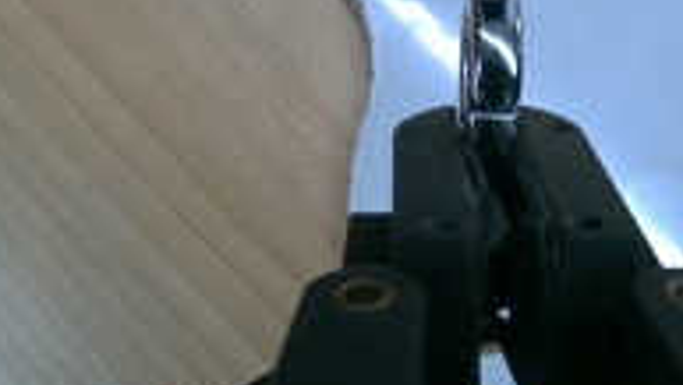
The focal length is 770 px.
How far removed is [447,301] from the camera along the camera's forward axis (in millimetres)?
79

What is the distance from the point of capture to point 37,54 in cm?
23.8

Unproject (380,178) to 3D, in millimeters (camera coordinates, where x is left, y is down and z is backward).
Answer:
(-11, -4, -213)

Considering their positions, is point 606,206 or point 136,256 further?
point 136,256

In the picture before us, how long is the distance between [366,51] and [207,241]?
0.239 ft

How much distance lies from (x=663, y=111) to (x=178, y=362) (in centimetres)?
15.4

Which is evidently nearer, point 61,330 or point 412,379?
point 412,379

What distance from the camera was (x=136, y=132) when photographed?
23.3 centimetres

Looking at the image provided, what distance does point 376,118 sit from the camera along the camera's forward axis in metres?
0.215

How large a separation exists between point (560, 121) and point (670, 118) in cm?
12.0

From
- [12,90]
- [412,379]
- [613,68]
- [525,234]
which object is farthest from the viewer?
[12,90]

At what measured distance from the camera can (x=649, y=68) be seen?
212 mm

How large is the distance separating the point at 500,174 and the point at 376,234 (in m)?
0.021

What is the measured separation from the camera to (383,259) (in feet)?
0.292

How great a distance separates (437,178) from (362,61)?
14.4 centimetres

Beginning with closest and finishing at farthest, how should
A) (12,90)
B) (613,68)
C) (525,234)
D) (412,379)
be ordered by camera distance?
1. (412,379)
2. (525,234)
3. (613,68)
4. (12,90)

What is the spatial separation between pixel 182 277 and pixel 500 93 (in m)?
0.150

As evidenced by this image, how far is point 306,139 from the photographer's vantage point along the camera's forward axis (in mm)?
229

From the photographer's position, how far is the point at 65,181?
0.234 m

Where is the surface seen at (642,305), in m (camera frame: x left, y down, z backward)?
(-0.028, 0.010, -0.069)

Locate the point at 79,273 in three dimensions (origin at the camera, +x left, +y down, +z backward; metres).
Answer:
(0.074, 0.023, -0.231)

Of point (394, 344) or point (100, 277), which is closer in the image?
point (394, 344)

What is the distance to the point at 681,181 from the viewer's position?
0.208 m
